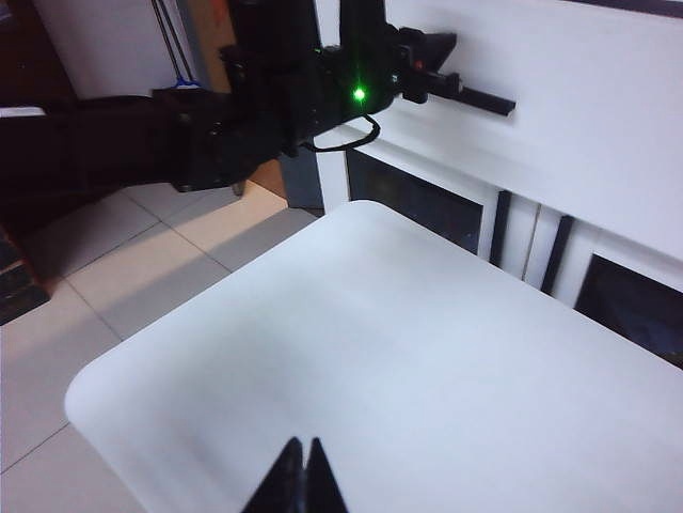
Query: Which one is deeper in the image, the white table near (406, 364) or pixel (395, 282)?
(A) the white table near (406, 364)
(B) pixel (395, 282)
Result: B
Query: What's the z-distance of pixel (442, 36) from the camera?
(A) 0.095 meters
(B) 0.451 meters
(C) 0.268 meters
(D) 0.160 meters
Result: B
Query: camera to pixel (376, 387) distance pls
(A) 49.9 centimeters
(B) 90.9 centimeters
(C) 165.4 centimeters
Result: A
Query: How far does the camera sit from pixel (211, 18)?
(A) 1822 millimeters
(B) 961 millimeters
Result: A
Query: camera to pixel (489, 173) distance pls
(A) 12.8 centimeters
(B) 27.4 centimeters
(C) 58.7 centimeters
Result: C
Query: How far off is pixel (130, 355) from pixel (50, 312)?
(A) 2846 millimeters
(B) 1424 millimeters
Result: B
